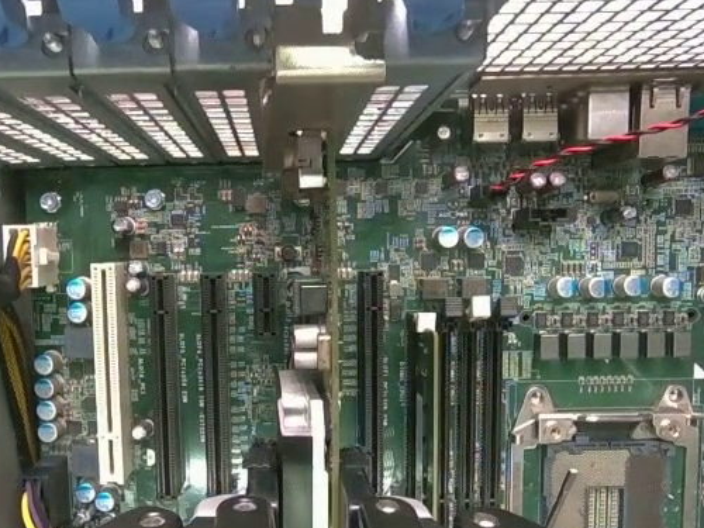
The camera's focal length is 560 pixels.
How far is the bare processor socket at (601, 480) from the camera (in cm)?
22.6
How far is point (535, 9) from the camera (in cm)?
13.2
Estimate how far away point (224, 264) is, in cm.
22.1
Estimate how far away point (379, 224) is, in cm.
21.8
